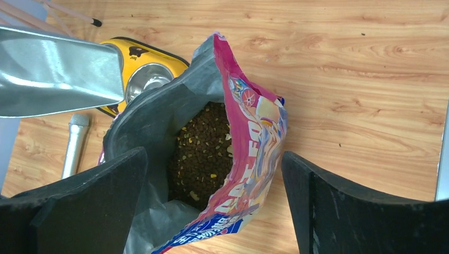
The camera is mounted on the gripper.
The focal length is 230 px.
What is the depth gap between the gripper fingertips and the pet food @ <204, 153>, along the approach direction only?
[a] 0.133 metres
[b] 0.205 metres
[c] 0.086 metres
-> a
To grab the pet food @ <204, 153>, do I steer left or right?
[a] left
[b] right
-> a
